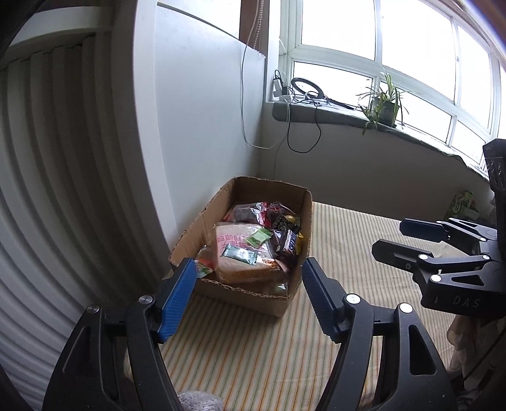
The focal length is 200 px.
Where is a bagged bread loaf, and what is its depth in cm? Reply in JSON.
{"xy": [232, 267], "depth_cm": 25.1}
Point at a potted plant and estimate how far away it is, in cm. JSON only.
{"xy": [383, 107], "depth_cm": 57.1}
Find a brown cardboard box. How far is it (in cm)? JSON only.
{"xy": [247, 297], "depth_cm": 20.4}
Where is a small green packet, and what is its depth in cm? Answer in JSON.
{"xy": [259, 237], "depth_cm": 29.6}
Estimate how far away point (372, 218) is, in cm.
41.4
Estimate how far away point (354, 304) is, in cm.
6.3
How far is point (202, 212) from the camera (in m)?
0.313
